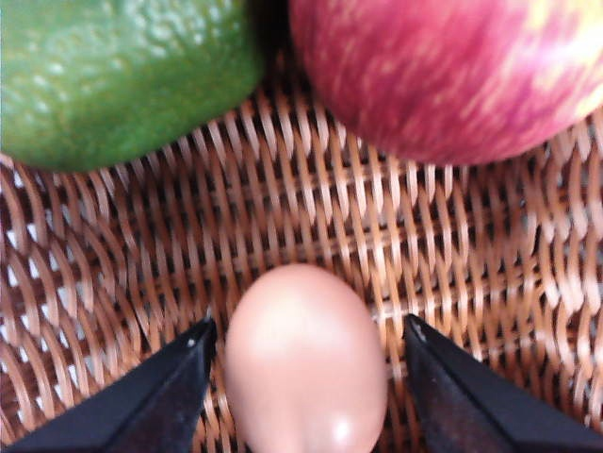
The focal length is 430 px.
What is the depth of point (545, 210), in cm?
12.5
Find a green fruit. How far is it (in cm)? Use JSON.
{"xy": [123, 76], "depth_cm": 8.4}
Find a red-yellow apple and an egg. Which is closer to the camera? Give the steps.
Red-yellow apple: pixel (452, 71), depth ≈ 6.0 cm
Egg: pixel (303, 362), depth ≈ 10.0 cm
Depths: 6.0 < 10.0
Closer to the camera: red-yellow apple
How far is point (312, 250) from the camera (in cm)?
13.1
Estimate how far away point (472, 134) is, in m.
0.069
